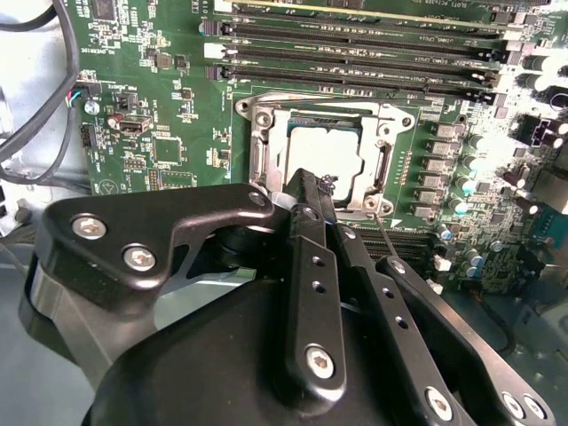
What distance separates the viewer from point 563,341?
189 millimetres

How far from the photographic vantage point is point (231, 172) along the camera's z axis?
218 millimetres

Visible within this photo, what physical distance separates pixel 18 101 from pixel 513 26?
279 millimetres

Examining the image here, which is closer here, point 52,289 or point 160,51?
point 52,289

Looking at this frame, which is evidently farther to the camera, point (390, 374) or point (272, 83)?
point (272, 83)

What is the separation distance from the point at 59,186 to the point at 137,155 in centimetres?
7.3

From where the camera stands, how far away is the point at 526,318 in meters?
0.216

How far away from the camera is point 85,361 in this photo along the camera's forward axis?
0.217ft

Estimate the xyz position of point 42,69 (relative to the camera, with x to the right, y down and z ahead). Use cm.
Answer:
(-14.1, -8.3, 20.3)

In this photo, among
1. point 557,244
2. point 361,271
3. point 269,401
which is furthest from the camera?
point 557,244

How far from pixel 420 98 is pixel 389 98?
18 mm

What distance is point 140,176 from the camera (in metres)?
0.219

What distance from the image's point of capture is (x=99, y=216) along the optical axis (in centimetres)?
7.7

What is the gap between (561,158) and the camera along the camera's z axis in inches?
8.08

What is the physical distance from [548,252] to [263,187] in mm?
190

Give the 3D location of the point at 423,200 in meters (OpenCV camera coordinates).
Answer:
(0.088, -0.007, 0.218)

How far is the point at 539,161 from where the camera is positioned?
21.2 cm

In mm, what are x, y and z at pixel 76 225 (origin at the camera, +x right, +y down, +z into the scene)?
(-42, 3, 72)

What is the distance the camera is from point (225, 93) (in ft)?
0.646

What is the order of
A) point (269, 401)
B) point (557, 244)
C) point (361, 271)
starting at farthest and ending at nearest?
point (557, 244) > point (361, 271) > point (269, 401)

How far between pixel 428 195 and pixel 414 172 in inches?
0.65

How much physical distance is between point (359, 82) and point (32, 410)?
22.5 cm

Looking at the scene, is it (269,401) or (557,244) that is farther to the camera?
(557,244)
